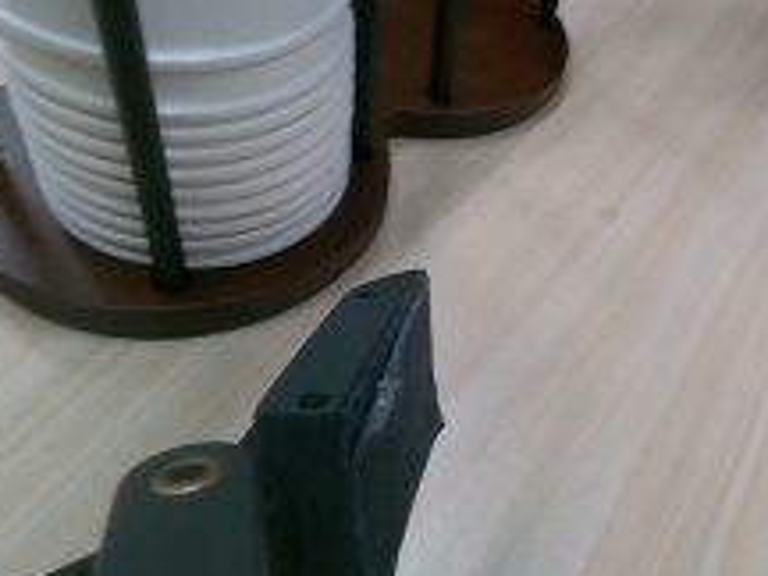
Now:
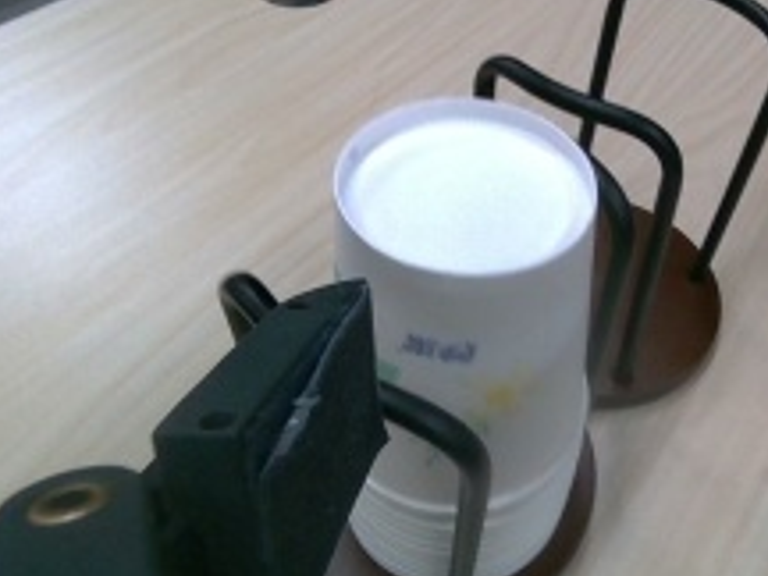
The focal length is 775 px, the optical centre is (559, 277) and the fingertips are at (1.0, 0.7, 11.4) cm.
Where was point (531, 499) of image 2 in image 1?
[272, 124]
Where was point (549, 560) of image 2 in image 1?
[312, 252]
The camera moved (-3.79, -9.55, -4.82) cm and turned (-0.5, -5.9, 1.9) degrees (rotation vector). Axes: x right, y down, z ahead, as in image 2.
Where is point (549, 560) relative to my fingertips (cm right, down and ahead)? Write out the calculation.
Match in image 1: (312, 252)
Lens distortion: small
Corrected for the turn = (312, 252) rotated by (0.5, 5.9, -1.9) degrees = (397, 253)
Shift in y = 253 - 560 = -307 px
Pixels from centre = 253 - 277 = -24 px
Depth = (focal length × move down - pixels from centre × move ahead) / shift = (775 × (-9.55) - (-24) × (-4.82)) / (-307) = (-7401.25 - 115.68) / (-307) = -7516.93 / (-307) = 24.5 cm
Right of the camera = (x - centre x) × depth / focal length = (549 - 559) × 24.5 / 775 = -0.3 cm
Down from the camera = (y - centre y) × depth / focal length = (560 - 277) × 24.5 / 775 = 8.9 cm
From the fingertips = (right, down, depth) - fingertips = (-0.3, 8.9, 24.5) - (1.0, 0.7, 11.4) = (-1.3, 8.2, 13.1) cm
Is that point where the fingertips would close? no
